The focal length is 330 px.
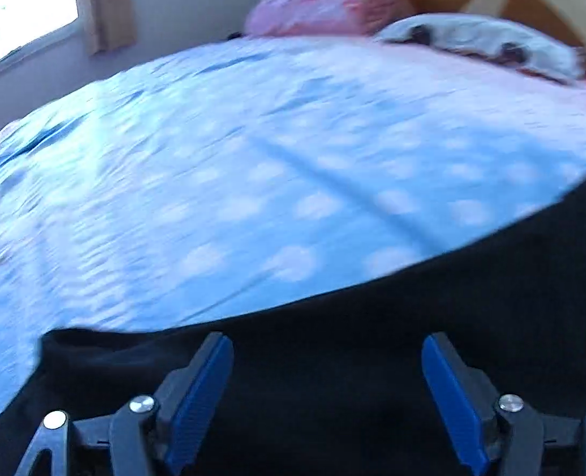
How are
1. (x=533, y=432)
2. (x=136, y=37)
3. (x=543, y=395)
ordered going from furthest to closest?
(x=136, y=37), (x=543, y=395), (x=533, y=432)

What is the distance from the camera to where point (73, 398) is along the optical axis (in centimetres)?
12.0

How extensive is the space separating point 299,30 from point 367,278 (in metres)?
1.168

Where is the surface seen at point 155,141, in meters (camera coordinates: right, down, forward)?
(-0.175, -0.123, 0.378)

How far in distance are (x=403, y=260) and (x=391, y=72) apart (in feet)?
1.652

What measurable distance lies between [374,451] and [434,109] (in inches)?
16.25

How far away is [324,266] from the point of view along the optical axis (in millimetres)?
192

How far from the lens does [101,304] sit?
186mm

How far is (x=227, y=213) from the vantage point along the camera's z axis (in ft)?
0.801

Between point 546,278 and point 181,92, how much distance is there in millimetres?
601

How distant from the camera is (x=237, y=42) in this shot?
1.123 m

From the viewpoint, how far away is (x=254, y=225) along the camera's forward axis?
0.753ft

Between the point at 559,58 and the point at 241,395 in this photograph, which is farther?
the point at 559,58

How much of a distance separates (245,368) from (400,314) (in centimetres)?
7.6

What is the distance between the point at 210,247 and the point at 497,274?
17.9cm

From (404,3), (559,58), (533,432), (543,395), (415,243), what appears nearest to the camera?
(533,432)

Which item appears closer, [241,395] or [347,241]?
[241,395]

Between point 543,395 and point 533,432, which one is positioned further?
point 543,395

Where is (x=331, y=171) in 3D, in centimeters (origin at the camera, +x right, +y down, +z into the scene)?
(3.1, -5.6, 27.0)

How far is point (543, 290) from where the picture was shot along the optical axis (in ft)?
0.478

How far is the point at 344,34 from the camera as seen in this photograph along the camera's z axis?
3.183 ft

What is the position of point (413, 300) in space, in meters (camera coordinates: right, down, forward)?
(0.058, 0.030, 0.149)

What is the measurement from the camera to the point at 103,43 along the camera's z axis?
1.455 metres
